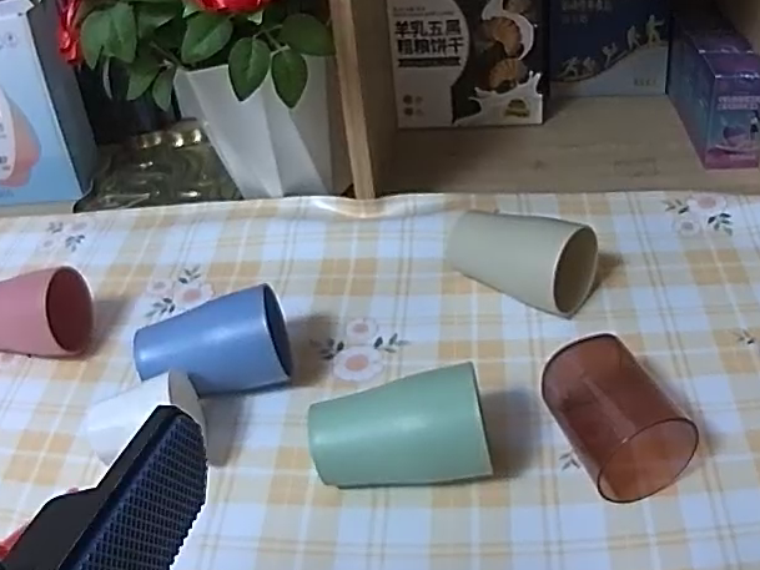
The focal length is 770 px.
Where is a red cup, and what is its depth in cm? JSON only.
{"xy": [625, 430], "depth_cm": 41.4}
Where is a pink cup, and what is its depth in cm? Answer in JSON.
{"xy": [44, 313], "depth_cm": 51.2}
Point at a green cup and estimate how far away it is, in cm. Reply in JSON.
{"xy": [411, 430], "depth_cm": 43.0}
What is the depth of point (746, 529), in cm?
42.0
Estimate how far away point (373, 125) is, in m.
0.712
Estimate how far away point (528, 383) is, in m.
0.534
